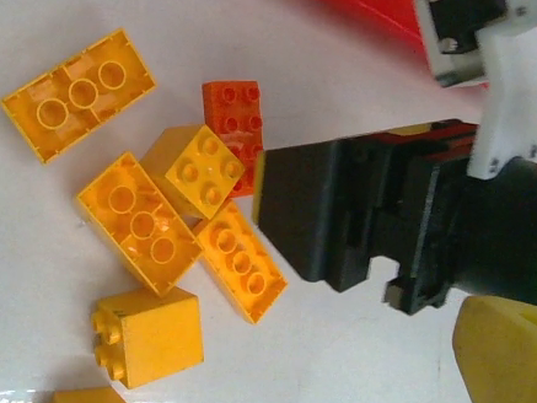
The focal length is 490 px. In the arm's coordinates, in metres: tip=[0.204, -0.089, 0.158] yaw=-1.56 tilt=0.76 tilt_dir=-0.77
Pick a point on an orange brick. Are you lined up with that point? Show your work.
Orange brick: pixel (232, 122)
Going straight down, the gripper lands at: (30, 241)
Gap right in the picture ≈ 0.101 m
Gap up in the picture ≈ 0.056 m
Picture right, in the arm's axes = (cos(yaw), sin(yaw)) = (cos(-1.56), sin(-1.56)) = (0.011, -1.000)
Picture up, in the arm's axes = (-sin(yaw), cos(yaw)) = (1.000, 0.011)
Move = gap right × picture right + gap up × picture up = 0.101 × (0.011, -1.000) + 0.056 × (1.000, 0.011) = (0.057, -0.100) m
New position = tip + move = (0.204, -0.089) + (0.057, -0.100) = (0.261, -0.189) m
Length of the move = √(0.057² + (-0.100)²) = 0.115 m
Lined up (within 0.02 m)? 0.115 ≥ 0.02, so no
